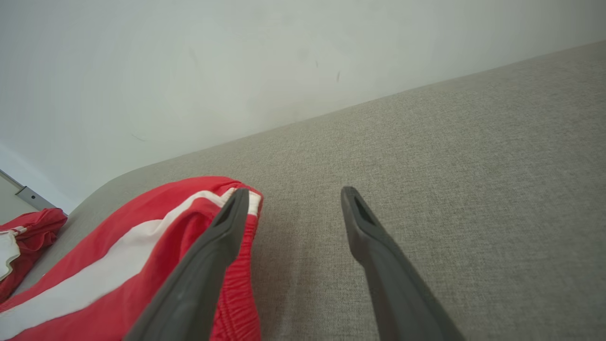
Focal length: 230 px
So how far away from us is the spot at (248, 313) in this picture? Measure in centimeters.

I'd say 10.6 centimeters.

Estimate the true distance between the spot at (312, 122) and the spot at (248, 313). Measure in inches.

My estimate is 9.7 inches.

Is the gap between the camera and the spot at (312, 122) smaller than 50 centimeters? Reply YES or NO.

YES

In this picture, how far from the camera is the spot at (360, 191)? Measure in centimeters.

The depth is 17.9 centimeters.

